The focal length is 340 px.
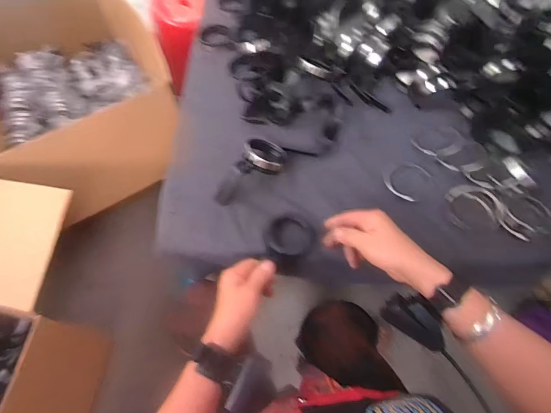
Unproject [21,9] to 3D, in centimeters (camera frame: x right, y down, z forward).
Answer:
(-84.1, -65.1, 103.7)

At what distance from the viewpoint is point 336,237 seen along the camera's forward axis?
45.9cm

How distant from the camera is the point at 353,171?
57.3 centimetres

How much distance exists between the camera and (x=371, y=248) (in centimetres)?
42.4

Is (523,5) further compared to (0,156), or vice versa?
(0,156)

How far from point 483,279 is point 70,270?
3.257 feet

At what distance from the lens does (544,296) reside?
472 mm

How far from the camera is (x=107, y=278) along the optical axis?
965 millimetres

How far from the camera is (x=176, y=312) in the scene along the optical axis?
3.196ft

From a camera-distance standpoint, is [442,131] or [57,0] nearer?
[442,131]

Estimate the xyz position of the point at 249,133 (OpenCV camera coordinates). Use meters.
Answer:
(-0.049, -0.132, 0.609)

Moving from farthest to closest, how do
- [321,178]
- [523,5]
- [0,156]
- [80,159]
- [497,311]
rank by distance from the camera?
[80,159] → [0,156] → [523,5] → [321,178] → [497,311]

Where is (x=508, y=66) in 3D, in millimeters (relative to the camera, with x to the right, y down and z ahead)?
(375, -227, 584)

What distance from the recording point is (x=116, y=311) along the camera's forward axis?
976 millimetres

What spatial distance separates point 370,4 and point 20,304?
83.9cm

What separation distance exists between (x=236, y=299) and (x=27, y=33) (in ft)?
4.12

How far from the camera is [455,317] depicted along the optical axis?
1.277 feet

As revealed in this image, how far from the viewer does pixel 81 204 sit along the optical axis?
854 mm

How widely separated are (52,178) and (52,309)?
395mm

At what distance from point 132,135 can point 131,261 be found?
0.38 meters

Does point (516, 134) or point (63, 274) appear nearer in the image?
point (516, 134)

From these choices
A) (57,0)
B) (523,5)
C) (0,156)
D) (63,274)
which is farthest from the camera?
(57,0)

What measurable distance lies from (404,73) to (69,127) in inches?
29.89
